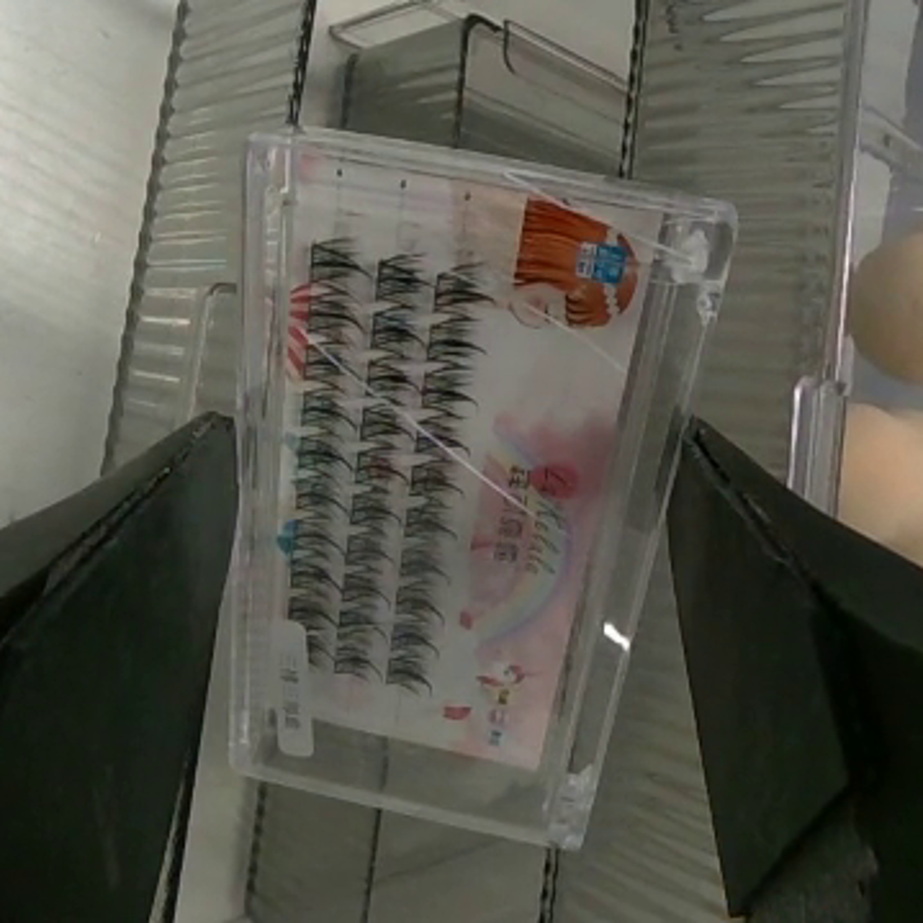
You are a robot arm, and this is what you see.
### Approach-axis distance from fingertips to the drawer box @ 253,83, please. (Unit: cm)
6.2 cm

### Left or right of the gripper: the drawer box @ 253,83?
left

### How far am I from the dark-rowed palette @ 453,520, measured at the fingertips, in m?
0.012 m

